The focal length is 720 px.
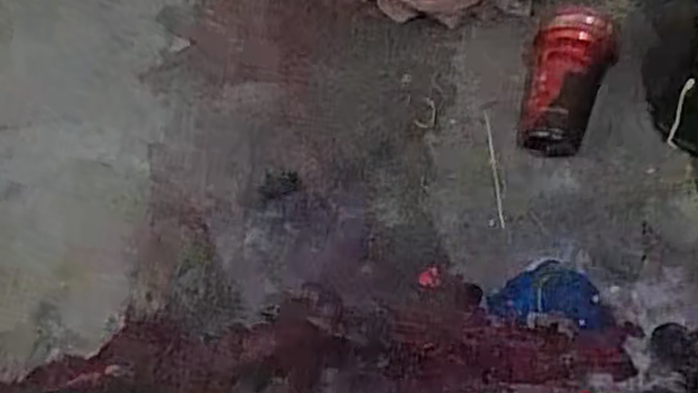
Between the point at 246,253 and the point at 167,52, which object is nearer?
the point at 246,253

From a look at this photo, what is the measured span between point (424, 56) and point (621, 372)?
41.1cm

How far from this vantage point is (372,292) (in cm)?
68.8

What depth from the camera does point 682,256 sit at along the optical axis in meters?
0.69

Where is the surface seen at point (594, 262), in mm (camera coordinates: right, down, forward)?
(235, 63, 690)

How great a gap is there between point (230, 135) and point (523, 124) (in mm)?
315

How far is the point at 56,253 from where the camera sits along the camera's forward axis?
2.364 feet

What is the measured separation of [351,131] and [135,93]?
0.27 metres

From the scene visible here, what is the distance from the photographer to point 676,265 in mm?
690

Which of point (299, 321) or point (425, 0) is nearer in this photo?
point (299, 321)

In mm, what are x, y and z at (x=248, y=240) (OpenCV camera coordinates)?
(-101, 45, 725)

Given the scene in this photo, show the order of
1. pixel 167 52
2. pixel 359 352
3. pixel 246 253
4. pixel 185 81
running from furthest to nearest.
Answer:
pixel 167 52
pixel 185 81
pixel 246 253
pixel 359 352

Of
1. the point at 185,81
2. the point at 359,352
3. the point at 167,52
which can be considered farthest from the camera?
the point at 167,52

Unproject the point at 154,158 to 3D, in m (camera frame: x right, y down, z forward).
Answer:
(-0.212, -0.041, 0.784)

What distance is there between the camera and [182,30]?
943mm

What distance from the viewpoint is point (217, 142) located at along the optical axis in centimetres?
78.4

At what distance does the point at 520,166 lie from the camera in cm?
73.9

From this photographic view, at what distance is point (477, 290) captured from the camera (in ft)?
2.24

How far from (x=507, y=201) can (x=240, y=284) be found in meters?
0.28

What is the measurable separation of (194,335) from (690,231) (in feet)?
1.61

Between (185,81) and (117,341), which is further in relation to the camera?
(185,81)

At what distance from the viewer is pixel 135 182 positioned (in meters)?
0.77
